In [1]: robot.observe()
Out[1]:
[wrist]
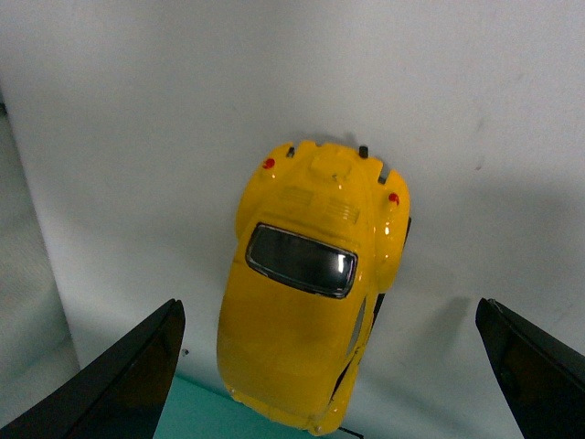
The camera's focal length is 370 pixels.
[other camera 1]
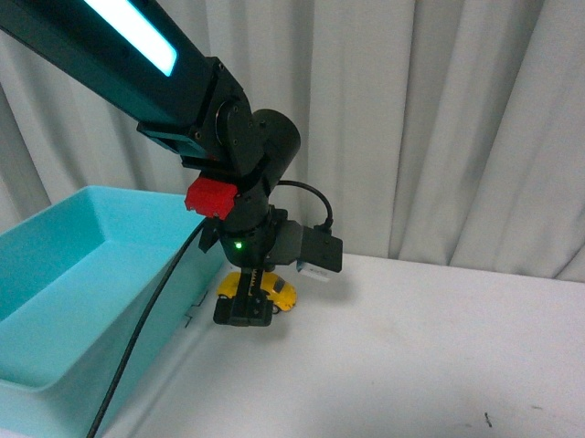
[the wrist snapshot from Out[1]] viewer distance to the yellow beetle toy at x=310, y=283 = 79 mm
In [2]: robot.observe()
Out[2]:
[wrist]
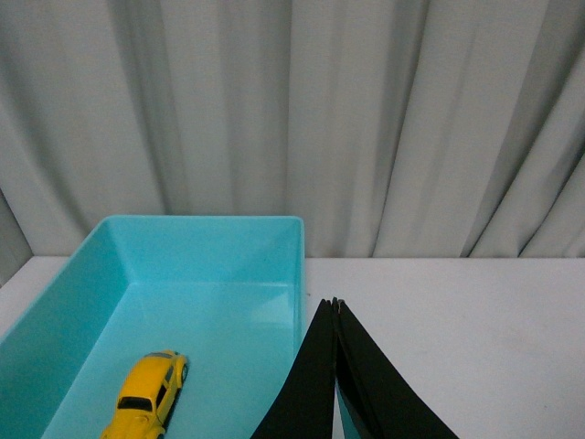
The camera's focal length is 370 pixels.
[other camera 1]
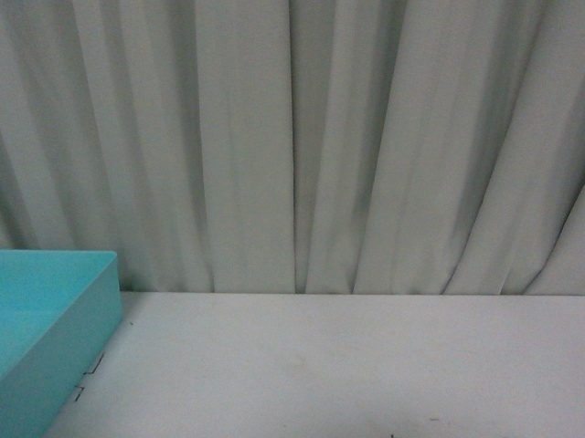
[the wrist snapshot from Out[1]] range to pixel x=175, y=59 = 104 mm
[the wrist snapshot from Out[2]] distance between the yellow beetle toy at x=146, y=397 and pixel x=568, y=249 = 593 mm
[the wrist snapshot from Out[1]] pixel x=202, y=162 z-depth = 116 mm
